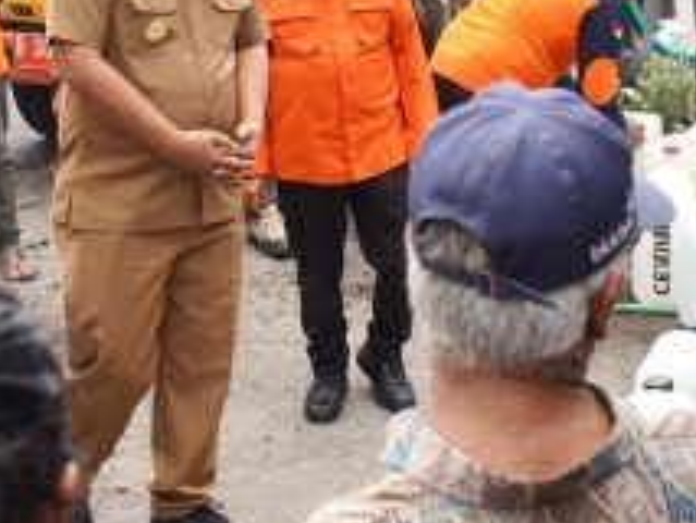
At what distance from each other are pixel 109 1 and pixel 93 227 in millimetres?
540

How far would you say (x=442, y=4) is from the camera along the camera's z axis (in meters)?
8.10

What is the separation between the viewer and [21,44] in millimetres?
7001

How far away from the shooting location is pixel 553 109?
150cm

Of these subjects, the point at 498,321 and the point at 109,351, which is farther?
the point at 109,351

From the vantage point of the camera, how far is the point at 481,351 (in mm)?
1478

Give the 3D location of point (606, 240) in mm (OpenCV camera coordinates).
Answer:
(234, -19, 1475)

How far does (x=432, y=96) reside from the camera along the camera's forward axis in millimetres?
5165

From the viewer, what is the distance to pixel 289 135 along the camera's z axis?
5.00 m

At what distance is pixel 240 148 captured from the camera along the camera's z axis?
4046 mm

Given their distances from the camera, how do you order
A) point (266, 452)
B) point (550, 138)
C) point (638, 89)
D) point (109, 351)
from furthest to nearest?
point (638, 89) → point (266, 452) → point (109, 351) → point (550, 138)

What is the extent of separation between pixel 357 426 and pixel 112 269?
141 centimetres

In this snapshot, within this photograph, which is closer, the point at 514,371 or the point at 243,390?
the point at 514,371

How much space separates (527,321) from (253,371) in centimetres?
425

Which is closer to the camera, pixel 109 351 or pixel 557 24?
pixel 109 351

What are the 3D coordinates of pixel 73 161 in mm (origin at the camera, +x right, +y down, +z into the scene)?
(-663, -244, 4074)

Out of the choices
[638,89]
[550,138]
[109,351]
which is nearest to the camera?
[550,138]

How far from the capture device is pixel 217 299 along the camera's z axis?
165 inches

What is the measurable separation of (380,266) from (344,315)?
16.4 inches

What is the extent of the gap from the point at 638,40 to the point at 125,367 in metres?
5.32

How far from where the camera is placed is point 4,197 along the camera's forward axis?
6.42 meters

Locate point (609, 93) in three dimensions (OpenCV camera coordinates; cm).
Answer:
(81, -52, 504)

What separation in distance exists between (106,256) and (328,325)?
1.32 metres
